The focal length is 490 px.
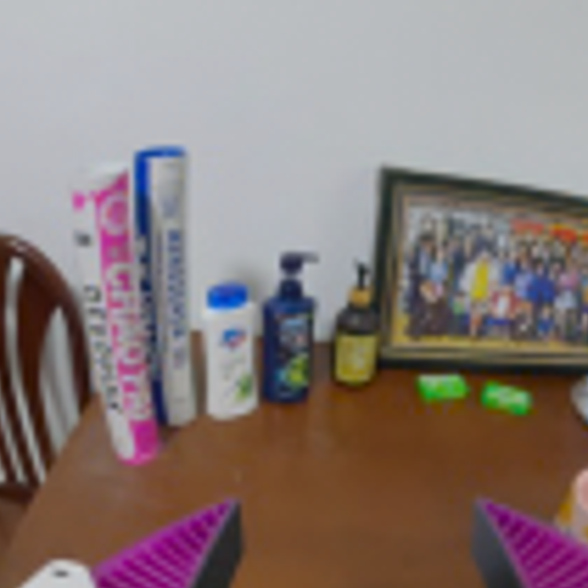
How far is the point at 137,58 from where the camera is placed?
773 mm

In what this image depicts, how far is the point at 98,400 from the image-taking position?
2.486 feet

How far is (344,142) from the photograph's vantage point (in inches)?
32.42

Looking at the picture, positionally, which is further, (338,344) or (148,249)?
(338,344)

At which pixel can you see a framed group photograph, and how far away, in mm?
[523,271], 822 mm

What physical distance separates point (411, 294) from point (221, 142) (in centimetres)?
43.1

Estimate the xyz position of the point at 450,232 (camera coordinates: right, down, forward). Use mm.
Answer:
(269, -110, 814)

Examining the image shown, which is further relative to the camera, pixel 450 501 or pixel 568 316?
pixel 568 316

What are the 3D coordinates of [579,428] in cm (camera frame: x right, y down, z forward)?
(48.6, 23.0, 71.6)

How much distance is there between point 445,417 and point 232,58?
27.76 inches

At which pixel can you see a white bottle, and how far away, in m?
[226, 338], 0.684 m

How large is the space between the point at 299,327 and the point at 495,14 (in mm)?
647

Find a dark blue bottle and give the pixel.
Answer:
(294, 327)

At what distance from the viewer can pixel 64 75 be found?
78.2 centimetres

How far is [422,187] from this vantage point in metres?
0.784

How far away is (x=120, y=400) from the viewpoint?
587mm

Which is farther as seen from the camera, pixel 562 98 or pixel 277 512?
pixel 562 98

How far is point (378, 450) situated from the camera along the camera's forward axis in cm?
68.0

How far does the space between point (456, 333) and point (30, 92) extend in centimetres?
94.7

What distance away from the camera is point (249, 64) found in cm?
77.5
